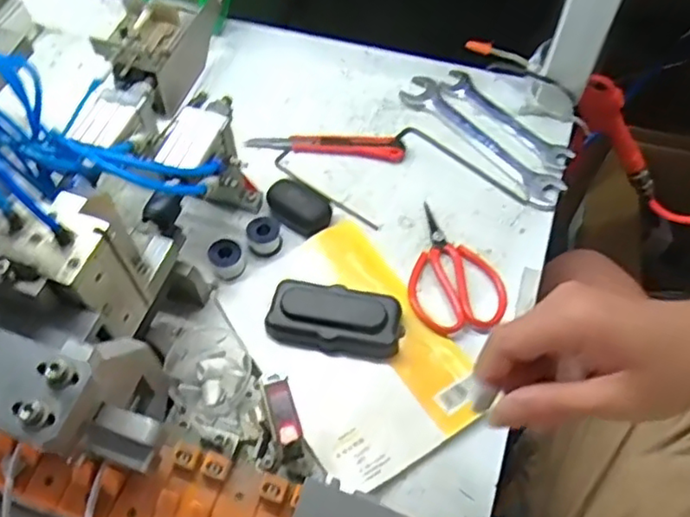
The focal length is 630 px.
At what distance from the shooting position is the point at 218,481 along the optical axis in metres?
0.33

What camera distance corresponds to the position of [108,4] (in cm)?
72.4

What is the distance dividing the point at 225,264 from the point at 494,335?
271 millimetres

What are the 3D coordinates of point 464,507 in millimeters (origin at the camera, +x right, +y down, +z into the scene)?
(84, 176, 451)

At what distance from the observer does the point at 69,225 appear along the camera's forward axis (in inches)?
13.82

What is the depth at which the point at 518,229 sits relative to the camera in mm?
571

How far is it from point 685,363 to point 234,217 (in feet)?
1.25

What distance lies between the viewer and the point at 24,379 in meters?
0.28

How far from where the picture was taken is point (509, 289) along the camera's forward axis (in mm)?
553

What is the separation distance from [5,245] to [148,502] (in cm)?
16.2

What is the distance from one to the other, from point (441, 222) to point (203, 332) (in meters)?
0.23

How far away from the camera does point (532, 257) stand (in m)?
0.55

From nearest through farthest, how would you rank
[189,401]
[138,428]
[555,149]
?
[138,428], [189,401], [555,149]

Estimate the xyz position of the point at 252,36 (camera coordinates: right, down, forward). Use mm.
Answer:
(-101, -243, 682)

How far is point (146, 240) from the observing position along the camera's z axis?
1.493ft

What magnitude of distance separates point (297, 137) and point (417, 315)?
0.729ft

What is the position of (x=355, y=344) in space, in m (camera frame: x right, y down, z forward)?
(0.008, 0.067, 0.494)

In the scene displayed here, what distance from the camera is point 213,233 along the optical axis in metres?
0.57

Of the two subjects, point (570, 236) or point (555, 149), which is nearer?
point (555, 149)

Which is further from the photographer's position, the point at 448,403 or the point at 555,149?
the point at 555,149

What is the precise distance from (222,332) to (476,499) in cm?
23.4

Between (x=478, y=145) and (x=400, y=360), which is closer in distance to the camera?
(x=400, y=360)

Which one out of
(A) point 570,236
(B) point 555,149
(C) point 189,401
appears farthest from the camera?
(A) point 570,236
